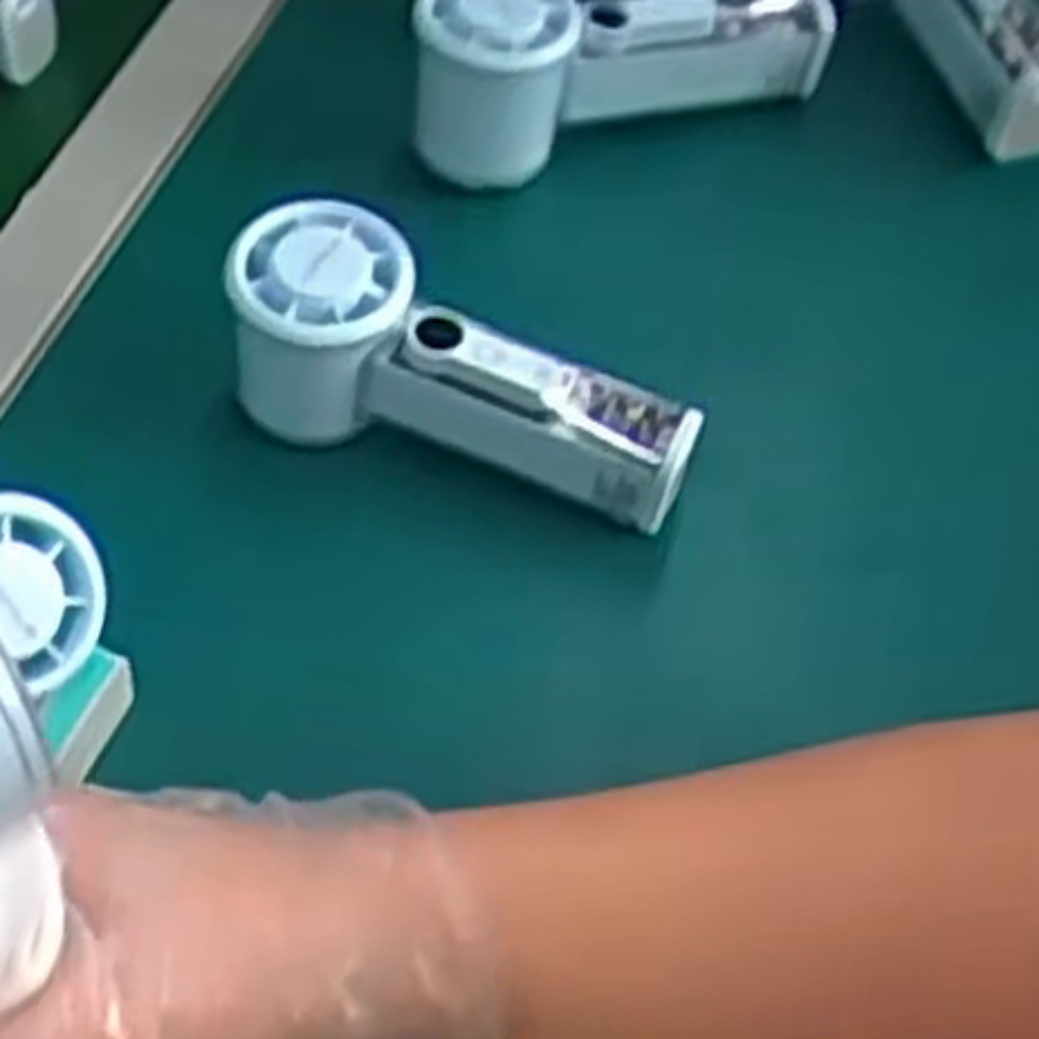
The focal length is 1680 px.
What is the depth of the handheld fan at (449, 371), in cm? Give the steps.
Endpoints: (224, 295), (703, 419)
True size: about 15.6 cm
Apparent size = sqrt((703 - 224)^2 + (419 - 295)^2) = 495 px
Depth = focal length * true size / apparent size = 1680 * 15.6 / 495 = 52.9 cm
